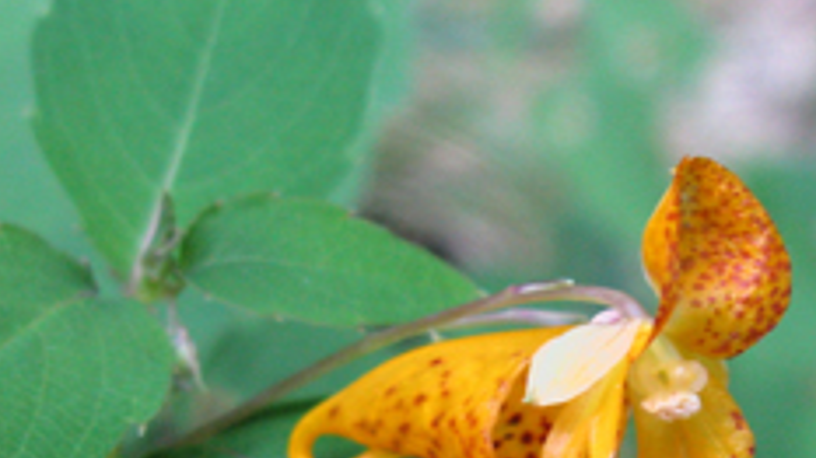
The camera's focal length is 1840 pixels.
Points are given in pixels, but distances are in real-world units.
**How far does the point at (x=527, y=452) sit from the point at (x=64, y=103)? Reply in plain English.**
distance from the point at (x=64, y=103) to the point at (x=527, y=452) is roughly 3.1 cm

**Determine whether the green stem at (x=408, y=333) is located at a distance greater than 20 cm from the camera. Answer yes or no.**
No.

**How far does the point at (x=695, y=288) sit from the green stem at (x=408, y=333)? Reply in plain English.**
The 3D distance between the green stem at (x=408, y=333) and the point at (x=695, y=288) comes to 1.3 cm.

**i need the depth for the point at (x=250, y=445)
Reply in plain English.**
The distance from the camera to the point at (x=250, y=445) comes out to 8.8 cm.

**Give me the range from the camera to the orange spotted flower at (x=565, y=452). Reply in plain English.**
From where the picture was taken, the orange spotted flower at (x=565, y=452) is about 8.2 cm away.

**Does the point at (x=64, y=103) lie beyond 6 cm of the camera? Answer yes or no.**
Yes.

